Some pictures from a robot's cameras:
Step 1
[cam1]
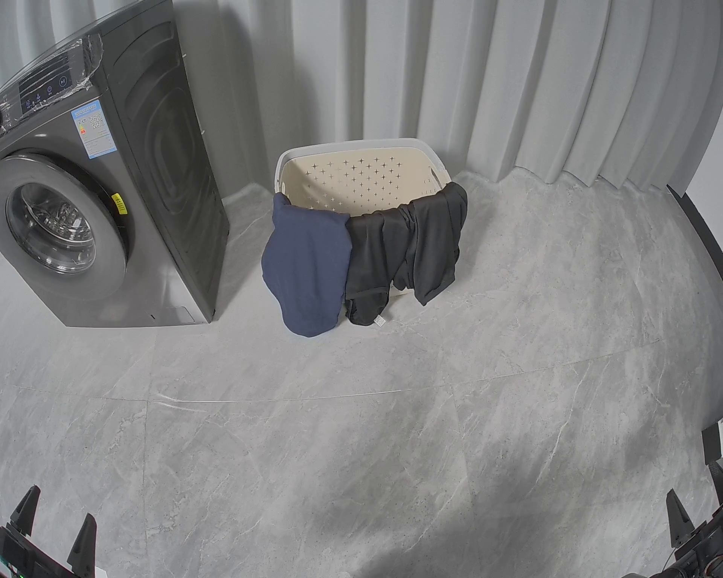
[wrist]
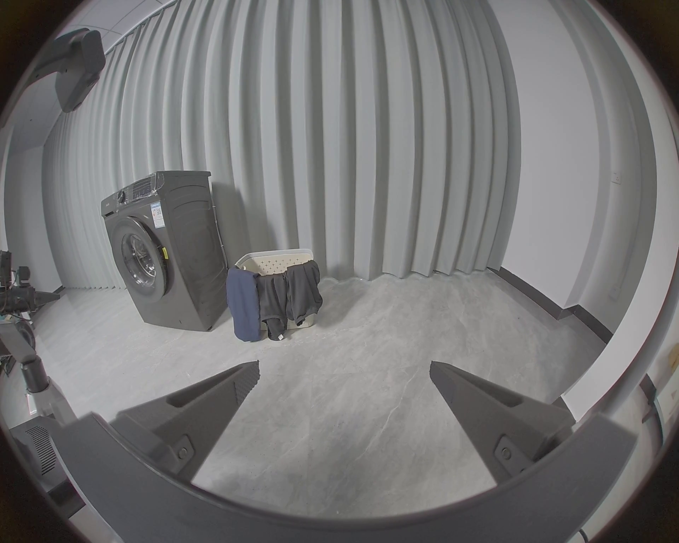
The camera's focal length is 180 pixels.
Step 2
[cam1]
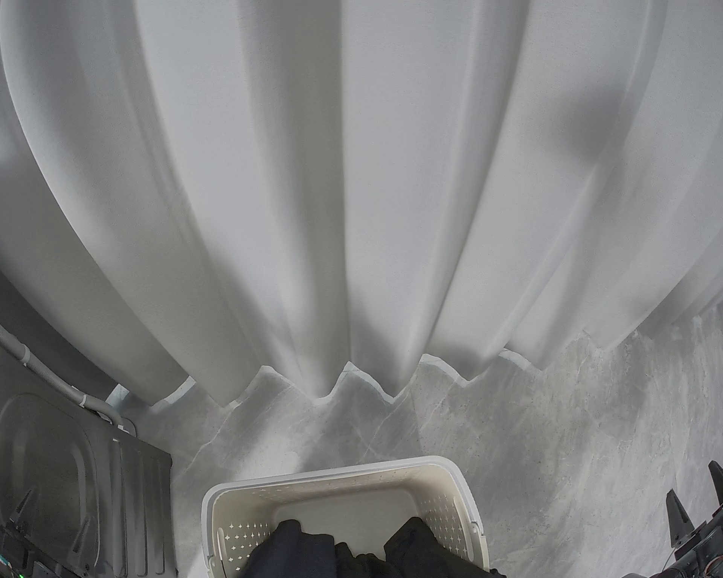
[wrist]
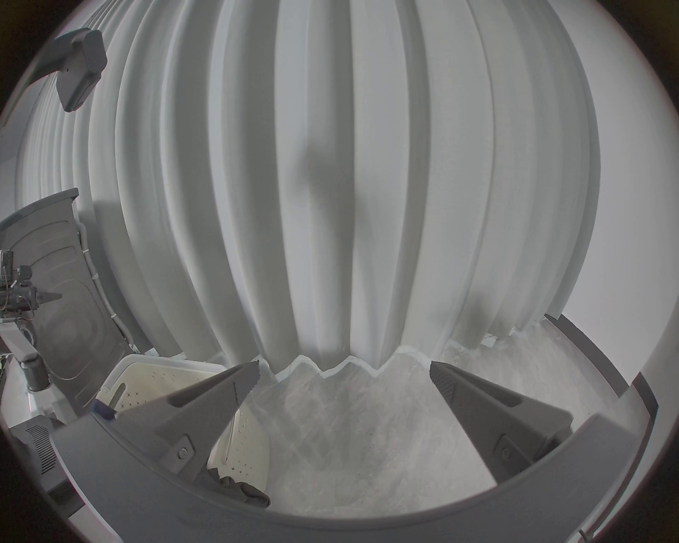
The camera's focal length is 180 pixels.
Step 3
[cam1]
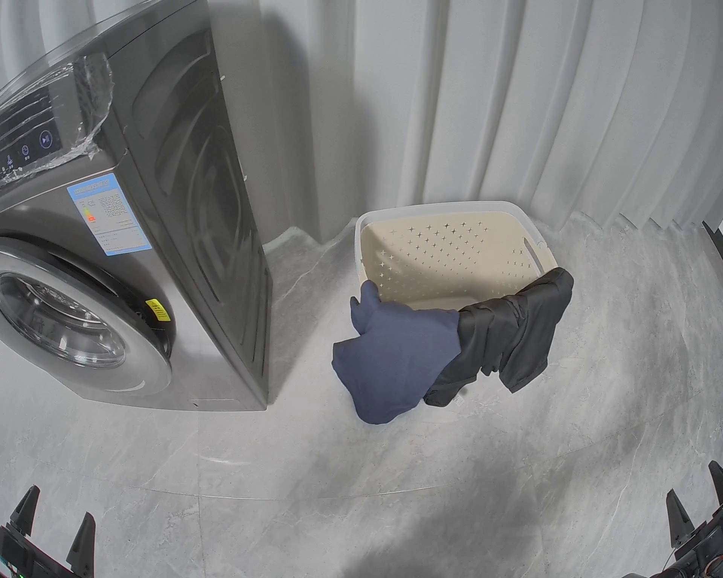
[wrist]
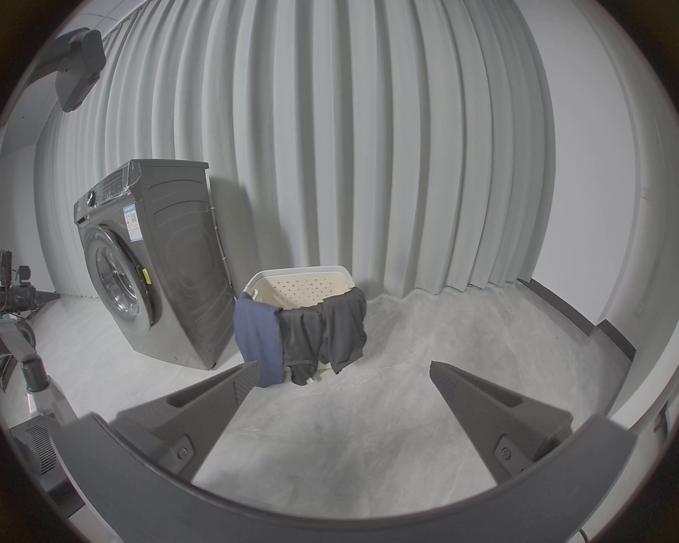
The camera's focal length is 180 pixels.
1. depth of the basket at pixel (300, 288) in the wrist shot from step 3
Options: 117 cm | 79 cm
79 cm
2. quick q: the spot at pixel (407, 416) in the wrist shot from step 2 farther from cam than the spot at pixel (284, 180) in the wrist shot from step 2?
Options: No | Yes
Yes
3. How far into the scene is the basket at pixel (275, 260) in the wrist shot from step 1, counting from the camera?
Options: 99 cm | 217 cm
99 cm
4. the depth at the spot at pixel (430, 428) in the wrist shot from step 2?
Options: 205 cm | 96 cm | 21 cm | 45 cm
45 cm
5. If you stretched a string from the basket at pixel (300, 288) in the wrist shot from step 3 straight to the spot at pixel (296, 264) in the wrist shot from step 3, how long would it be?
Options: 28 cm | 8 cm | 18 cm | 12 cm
28 cm
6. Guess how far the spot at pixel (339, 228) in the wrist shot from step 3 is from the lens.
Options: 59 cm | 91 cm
91 cm
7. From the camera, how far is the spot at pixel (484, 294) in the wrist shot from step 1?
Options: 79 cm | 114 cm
114 cm
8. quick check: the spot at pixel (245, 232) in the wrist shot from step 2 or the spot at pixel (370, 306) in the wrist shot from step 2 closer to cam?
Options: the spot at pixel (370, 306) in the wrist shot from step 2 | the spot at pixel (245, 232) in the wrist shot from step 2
the spot at pixel (245, 232) in the wrist shot from step 2
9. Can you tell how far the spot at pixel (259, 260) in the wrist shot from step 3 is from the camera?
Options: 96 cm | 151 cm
96 cm
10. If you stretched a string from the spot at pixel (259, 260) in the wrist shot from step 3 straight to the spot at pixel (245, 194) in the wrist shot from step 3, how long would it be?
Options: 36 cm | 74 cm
36 cm
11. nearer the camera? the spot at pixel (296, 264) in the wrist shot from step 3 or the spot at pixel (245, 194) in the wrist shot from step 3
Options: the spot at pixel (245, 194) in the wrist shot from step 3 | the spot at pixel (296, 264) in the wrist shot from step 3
the spot at pixel (245, 194) in the wrist shot from step 3
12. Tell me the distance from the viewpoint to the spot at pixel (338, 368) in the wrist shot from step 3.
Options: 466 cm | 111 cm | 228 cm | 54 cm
54 cm
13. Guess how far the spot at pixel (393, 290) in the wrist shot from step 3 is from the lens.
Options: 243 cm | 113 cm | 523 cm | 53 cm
113 cm
